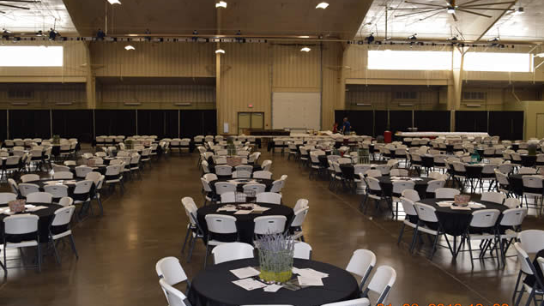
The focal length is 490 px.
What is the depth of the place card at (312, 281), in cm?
363.7
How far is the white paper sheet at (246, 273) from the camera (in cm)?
384.2
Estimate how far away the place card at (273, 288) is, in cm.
350.8
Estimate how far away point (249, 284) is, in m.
3.594
